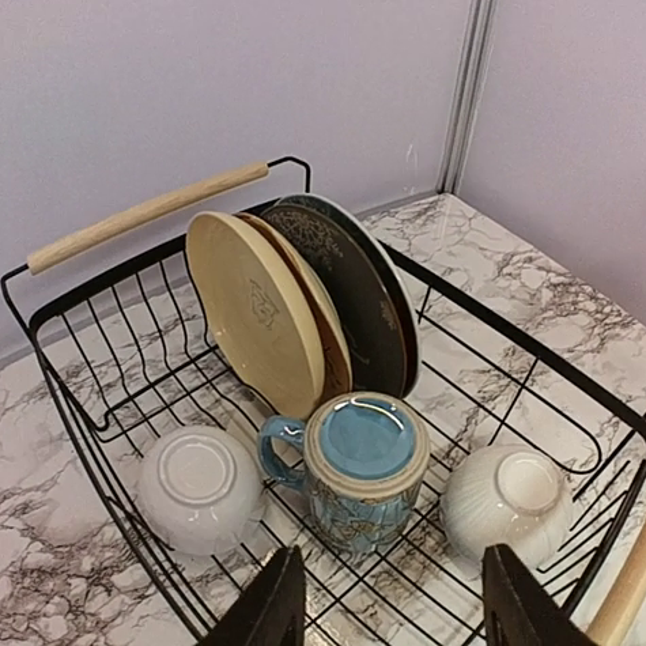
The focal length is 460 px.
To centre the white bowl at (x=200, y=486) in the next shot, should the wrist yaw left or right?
left

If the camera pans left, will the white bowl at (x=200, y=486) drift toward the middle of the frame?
yes

